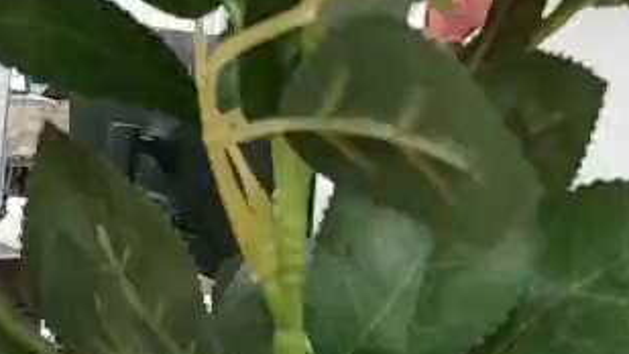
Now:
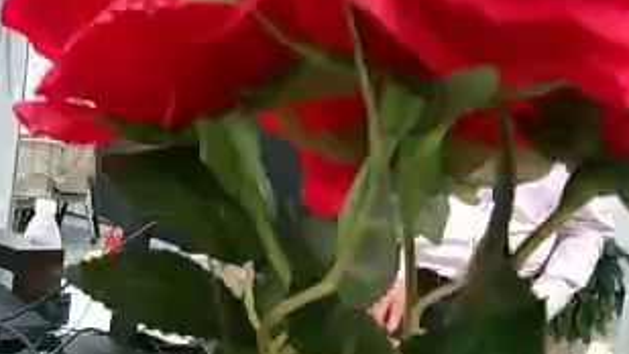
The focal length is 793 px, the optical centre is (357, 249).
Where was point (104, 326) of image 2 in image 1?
hidden
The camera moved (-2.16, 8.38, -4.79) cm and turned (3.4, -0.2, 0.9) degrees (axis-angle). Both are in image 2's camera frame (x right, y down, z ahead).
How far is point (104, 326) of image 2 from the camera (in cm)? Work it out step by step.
Same point in image 1: hidden, so can't triangulate
Depth by eye ≈ 119.3 cm
